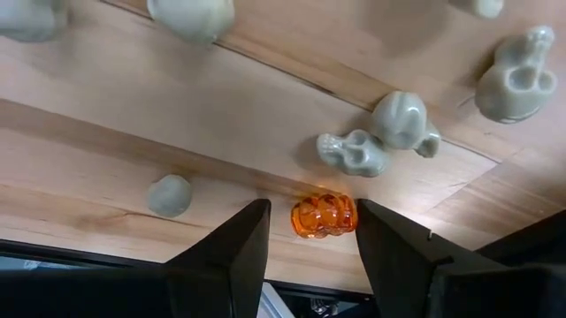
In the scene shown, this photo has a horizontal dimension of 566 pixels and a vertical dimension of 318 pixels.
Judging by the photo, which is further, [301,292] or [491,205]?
[301,292]

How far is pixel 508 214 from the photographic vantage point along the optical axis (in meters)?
0.112

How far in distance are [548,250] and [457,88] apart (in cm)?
9.5

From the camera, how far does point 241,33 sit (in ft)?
0.192

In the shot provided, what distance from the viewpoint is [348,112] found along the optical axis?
74 millimetres

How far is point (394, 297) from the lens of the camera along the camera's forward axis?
2.91 inches

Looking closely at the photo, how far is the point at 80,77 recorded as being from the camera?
0.066 metres

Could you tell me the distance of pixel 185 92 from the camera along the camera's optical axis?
2.72 inches

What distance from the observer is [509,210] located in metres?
0.110

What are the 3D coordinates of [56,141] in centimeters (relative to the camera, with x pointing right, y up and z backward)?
(-6.7, 0.5, -8.2)

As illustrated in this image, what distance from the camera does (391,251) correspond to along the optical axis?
0.075 metres

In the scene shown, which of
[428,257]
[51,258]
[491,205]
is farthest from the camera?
[51,258]

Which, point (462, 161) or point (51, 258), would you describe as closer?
point (462, 161)

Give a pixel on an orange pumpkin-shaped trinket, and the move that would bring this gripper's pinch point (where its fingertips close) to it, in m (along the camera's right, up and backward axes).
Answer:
[323,215], offset (0.001, -0.001, 0.013)

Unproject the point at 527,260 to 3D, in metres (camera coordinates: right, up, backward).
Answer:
(0.101, -0.043, -0.120)
